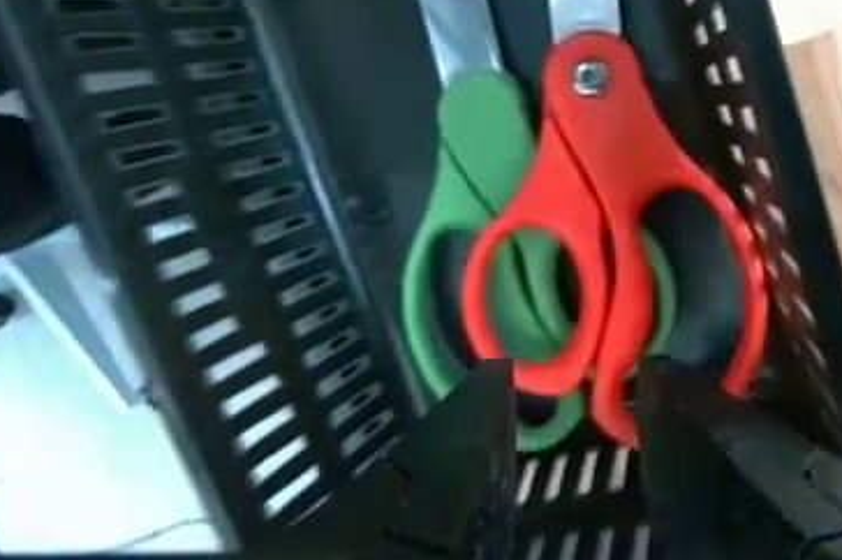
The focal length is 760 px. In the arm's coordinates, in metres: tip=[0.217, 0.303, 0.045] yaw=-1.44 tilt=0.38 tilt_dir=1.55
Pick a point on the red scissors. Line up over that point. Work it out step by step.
Red scissors: pixel (685, 322)
Where the gripper would land: (642, 323)
Offset right in the picture ≈ 0.006 m
Offset up in the picture ≈ -0.004 m
Picture right, in the arm's axes = (cos(yaw), sin(yaw)) = (cos(-1.44), sin(-1.44)) = (0.130, -0.991)
Picture up, in the arm's axes = (-sin(yaw), cos(yaw)) = (0.991, 0.130)
Move = offset right * picture right + offset up * picture up = 0.006 * (0.130, -0.991) + (-0.004) * (0.991, 0.130) = (-0.003, -0.006) m
New position = tip + move = (0.217, 0.303) + (-0.003, -0.006) = (0.214, 0.297) m
Length of the move = sqrt((-0.003)^2 + (-0.006)^2) = 0.007 m
Already lined up (within 0.02 m)? 0.007 < 0.02, so yes
